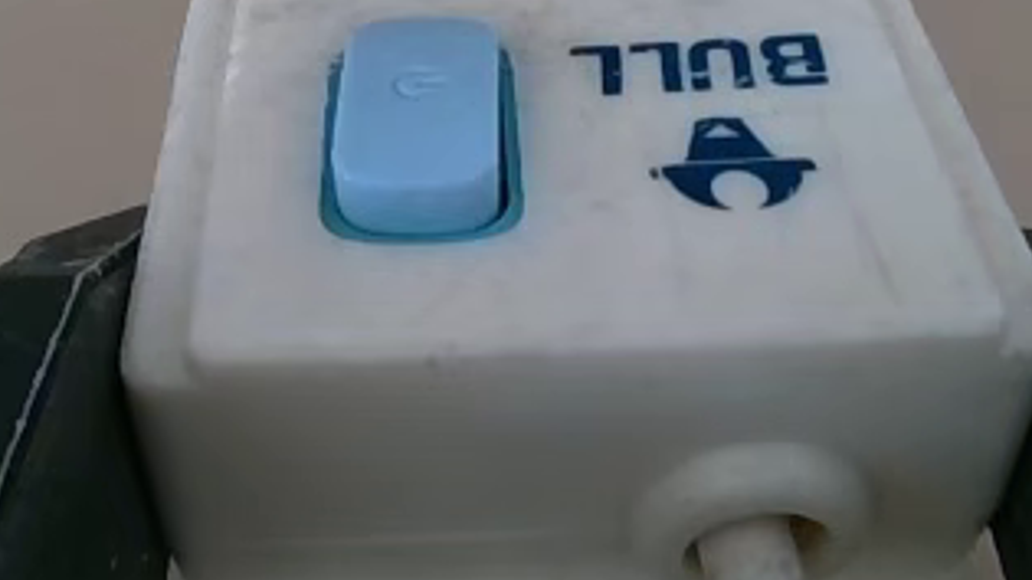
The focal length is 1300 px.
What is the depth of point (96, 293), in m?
0.076
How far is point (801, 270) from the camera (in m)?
0.076
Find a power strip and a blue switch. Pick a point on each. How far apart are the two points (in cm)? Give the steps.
Power strip: at (581, 227), depth: about 7.9 cm
Blue switch: at (420, 80), depth: about 8.3 cm
Difference in the image plane: about 1.3 cm
Depth difference = 8.3 - 7.9 = 0.4 cm
Straight-line distance = sqrt(difference in the image plane^2 + depth difference^2) = sqrt(1.3^2 + 0.4^2) = 1.4 cm
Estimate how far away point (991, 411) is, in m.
0.076
